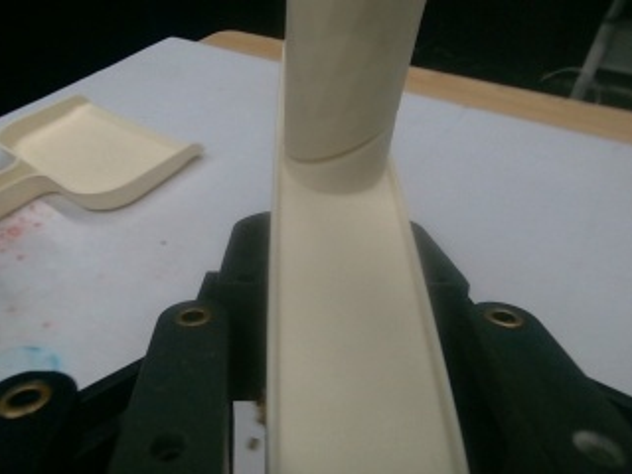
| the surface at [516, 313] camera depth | 7 centimetres |
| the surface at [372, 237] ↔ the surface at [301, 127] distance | 3 centimetres |
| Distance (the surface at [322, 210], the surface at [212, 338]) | 4 centimetres |
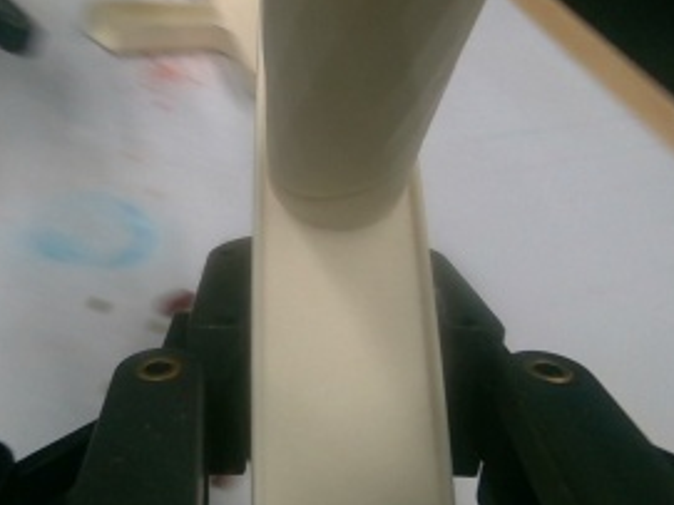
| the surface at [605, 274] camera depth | 31 centimetres |
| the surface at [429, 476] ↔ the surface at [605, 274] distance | 28 centimetres |
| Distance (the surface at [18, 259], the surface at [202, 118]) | 13 centimetres |
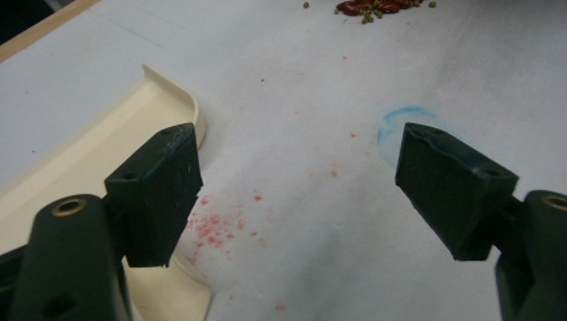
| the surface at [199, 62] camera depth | 25 centimetres |
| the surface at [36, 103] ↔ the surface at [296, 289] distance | 28 centimetres |
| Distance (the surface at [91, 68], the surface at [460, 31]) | 32 centimetres |
